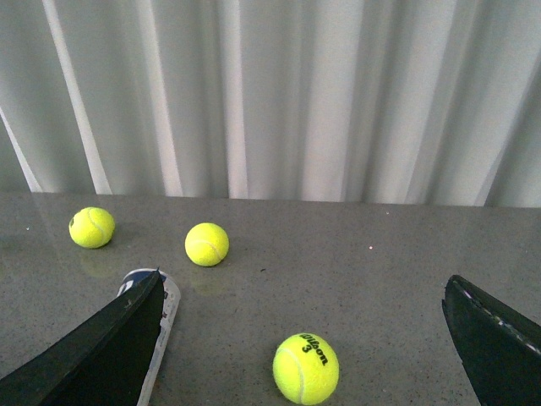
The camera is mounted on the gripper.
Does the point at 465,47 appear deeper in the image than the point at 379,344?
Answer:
yes
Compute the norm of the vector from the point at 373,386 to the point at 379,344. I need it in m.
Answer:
~0.060 m
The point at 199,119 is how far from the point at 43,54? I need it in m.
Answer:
~0.294 m
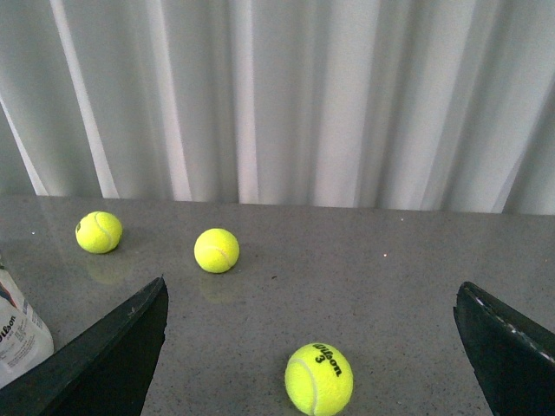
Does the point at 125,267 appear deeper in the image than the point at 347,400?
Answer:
yes
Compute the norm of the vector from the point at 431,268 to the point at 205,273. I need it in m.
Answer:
~0.362 m
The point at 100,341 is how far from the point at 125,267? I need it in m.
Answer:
~0.514 m
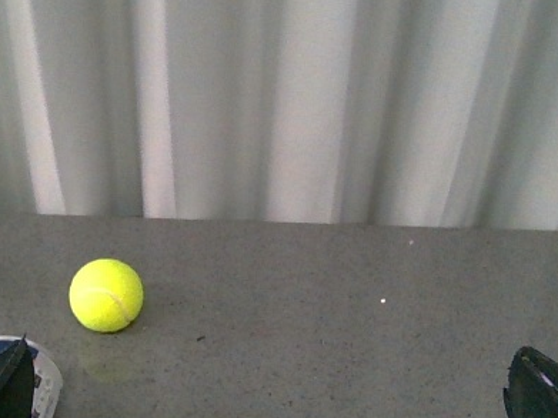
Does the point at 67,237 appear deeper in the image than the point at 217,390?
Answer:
yes
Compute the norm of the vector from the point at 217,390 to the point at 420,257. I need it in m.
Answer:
~0.324 m
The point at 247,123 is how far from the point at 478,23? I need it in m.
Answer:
~0.276 m
